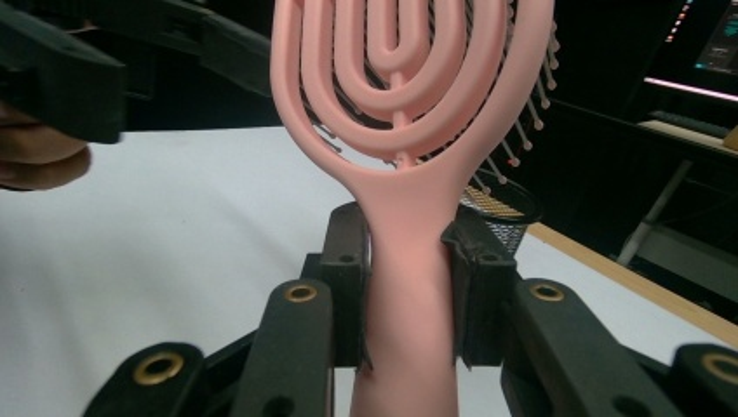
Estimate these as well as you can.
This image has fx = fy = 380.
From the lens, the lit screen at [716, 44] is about 118.5 cm away.
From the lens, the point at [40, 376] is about 18.3 cm away.
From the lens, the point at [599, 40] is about 136.4 cm away.
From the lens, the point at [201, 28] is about 17.1 cm away.
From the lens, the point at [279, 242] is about 32.5 cm away.
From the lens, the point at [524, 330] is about 6.4 cm away.
